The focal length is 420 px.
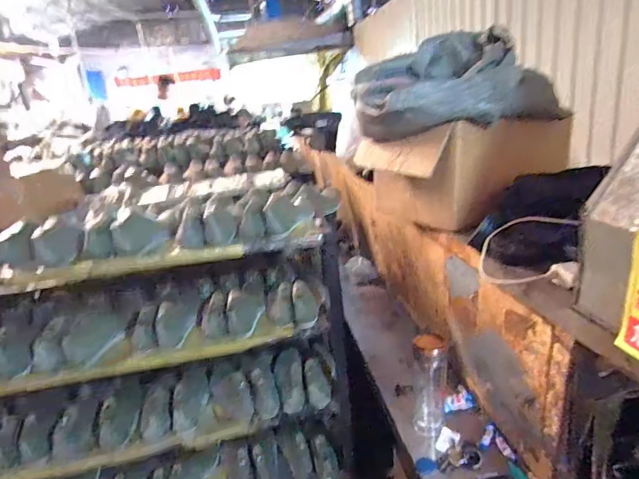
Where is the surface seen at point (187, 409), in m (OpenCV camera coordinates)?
(-0.316, 0.411, 1.051)

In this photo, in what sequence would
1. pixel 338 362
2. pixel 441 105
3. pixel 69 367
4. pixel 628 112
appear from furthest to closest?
pixel 338 362
pixel 69 367
pixel 441 105
pixel 628 112

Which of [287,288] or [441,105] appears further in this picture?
[287,288]

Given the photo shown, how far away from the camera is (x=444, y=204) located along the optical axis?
95.2 centimetres

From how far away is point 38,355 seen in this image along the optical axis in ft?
3.088

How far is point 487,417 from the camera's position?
863mm

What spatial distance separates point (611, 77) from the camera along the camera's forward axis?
19.11 inches

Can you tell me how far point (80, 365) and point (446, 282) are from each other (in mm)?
838

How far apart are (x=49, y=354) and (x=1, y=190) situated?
19.52 inches

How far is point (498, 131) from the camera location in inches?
34.64

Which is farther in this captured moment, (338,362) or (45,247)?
(338,362)

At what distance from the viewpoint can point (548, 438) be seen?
0.657 meters

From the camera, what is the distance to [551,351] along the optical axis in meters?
0.630

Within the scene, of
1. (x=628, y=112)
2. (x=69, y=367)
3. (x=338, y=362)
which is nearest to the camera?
(x=628, y=112)

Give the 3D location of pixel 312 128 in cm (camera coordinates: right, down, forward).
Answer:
(-3.2, -65.9, 251.0)

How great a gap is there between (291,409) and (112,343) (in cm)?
44.4

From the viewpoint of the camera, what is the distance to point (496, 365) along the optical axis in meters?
0.798

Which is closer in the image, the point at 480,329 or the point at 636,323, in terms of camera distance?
the point at 636,323

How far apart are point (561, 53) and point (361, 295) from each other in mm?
928

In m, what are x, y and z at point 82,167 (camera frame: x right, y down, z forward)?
(-1.050, -0.325, 1.972)

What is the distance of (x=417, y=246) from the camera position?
113.9cm

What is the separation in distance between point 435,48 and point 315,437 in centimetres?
105.8

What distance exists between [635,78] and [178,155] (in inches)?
75.58
